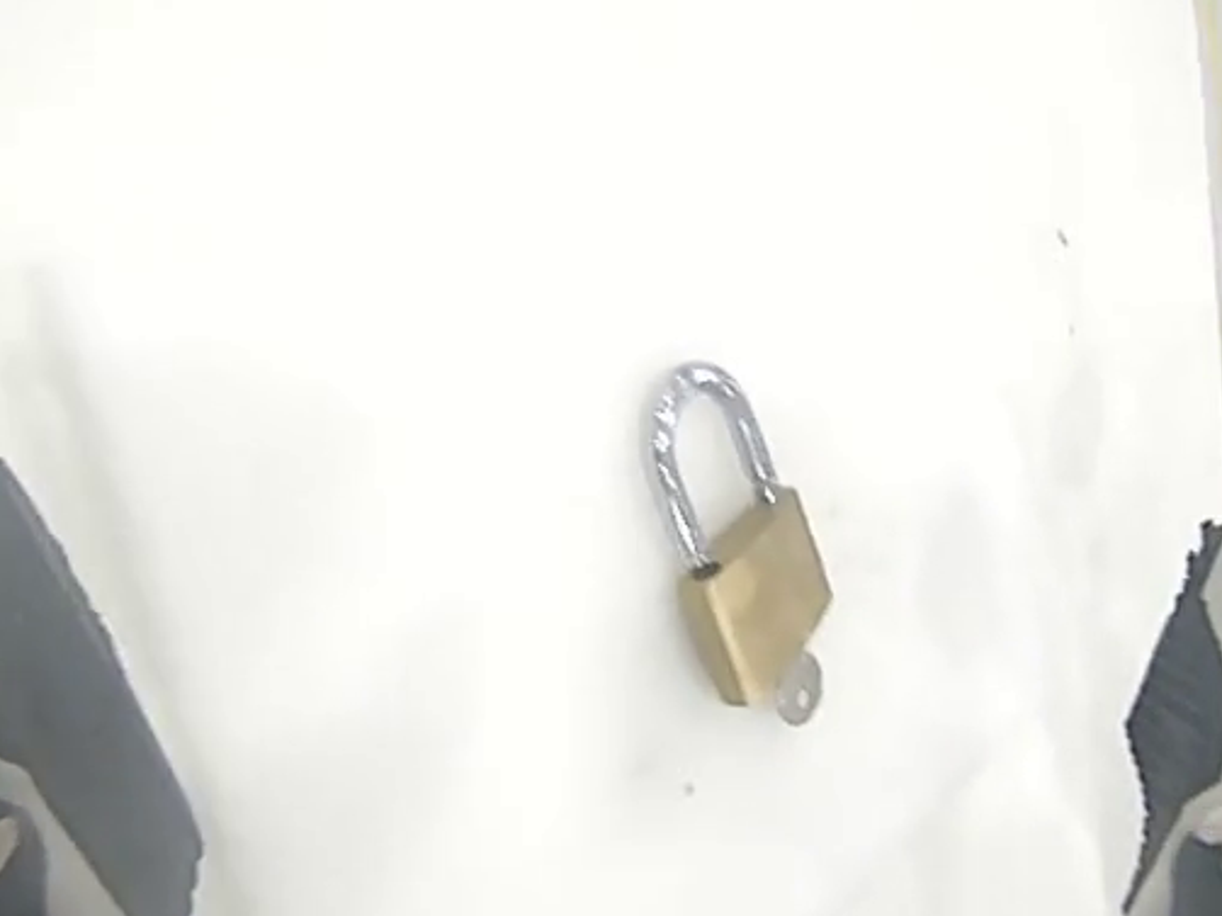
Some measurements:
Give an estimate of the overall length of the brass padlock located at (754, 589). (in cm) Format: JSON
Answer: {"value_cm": 9.3}
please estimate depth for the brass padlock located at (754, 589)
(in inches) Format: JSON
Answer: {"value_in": 10.9}
